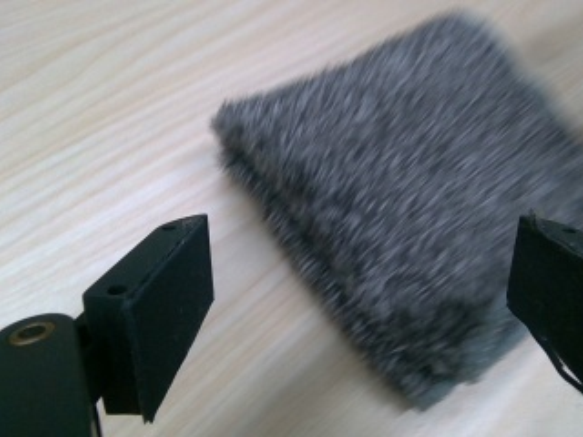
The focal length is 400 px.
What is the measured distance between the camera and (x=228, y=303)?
147 mm

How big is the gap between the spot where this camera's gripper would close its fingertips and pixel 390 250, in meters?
0.027

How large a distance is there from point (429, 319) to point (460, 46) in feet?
0.407

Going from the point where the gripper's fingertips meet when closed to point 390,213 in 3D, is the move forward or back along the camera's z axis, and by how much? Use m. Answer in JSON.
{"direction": "forward", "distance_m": 0.027}

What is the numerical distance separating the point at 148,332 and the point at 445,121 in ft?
0.444

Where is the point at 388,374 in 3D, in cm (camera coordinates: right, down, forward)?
(3.4, 5.4, 13.5)

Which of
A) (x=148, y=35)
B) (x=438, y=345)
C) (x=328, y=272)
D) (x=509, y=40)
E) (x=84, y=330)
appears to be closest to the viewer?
(x=84, y=330)

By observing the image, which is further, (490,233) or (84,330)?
(490,233)

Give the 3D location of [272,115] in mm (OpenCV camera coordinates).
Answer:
(-6, -36, 141)

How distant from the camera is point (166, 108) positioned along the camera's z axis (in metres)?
0.183

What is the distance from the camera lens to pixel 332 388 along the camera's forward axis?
136mm

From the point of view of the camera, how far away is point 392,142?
0.147m

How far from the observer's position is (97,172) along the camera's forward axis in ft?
0.546

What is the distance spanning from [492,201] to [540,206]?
2.1cm

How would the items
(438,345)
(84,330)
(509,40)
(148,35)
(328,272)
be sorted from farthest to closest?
(509,40) → (148,35) → (328,272) → (438,345) → (84,330)

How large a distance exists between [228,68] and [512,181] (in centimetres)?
14.1

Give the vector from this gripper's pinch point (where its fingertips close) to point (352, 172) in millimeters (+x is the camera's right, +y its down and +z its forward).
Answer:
(2, -24, 29)

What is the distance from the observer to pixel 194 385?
0.135 meters

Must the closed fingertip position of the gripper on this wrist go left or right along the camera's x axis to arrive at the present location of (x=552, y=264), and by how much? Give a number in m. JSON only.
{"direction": "right", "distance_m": 0.035}

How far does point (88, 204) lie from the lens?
16.0 cm

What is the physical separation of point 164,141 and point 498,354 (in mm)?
154

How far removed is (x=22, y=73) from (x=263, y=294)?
0.482 feet

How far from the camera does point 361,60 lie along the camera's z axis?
0.155 m

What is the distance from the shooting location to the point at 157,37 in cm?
20.2

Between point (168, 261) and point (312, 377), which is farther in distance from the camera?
point (312, 377)

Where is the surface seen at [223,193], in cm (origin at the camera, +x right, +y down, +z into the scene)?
(-2.8, -1.0, 16.6)

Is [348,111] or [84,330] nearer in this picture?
[84,330]
